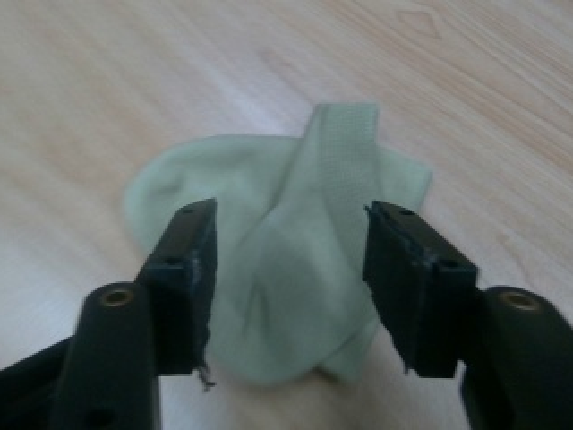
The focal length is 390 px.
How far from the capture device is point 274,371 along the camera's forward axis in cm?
12.2

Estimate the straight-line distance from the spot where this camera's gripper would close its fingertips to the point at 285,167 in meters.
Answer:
0.029

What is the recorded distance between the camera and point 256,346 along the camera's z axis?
11.4cm

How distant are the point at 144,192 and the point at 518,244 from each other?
136 mm

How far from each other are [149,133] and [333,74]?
7.9 cm

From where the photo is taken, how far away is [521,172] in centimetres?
15.6

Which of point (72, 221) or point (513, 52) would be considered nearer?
point (72, 221)

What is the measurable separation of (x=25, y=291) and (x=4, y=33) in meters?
0.114

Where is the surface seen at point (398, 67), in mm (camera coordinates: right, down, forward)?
(46, -62, 166)

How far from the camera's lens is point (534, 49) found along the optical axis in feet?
0.569

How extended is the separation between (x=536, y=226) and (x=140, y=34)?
0.575 ft

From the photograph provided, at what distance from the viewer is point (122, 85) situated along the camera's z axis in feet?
0.509

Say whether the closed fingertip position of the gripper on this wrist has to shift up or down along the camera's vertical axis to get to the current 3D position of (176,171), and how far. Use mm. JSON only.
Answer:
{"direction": "up", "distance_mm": 22}

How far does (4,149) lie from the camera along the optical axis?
143 mm

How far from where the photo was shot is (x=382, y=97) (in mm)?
162

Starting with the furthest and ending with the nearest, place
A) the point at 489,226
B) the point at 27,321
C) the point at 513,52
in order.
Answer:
the point at 513,52 > the point at 489,226 > the point at 27,321

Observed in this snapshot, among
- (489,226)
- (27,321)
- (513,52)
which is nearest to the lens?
(27,321)

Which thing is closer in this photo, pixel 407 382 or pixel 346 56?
pixel 407 382

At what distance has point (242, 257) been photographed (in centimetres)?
12.3

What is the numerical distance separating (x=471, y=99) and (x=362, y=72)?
4.5 cm

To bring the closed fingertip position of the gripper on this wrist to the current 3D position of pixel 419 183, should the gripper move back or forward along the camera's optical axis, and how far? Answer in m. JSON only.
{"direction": "forward", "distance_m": 0.032}

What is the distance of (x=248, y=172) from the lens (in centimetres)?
13.0

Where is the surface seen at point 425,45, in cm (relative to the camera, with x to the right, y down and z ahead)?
(5.8, -7.2, 17.0)

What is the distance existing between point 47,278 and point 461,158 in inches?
6.32

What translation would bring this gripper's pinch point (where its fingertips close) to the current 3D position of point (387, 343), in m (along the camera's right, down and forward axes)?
(0.031, 0.032, 0.008)

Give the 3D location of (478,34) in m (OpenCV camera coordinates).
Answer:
(0.082, -0.077, 0.174)
